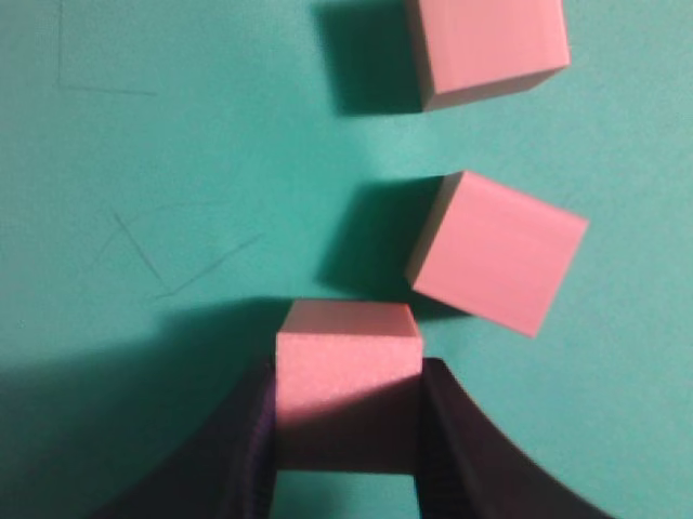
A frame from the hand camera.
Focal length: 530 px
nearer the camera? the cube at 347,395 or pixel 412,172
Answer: the cube at 347,395
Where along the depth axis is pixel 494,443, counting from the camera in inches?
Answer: approximately 3.3 in
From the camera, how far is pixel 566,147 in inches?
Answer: approximately 5.8 in
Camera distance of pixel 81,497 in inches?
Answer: approximately 6.4 in
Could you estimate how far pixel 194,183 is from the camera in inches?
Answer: approximately 5.9 in
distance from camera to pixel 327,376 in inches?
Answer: approximately 4.2 in
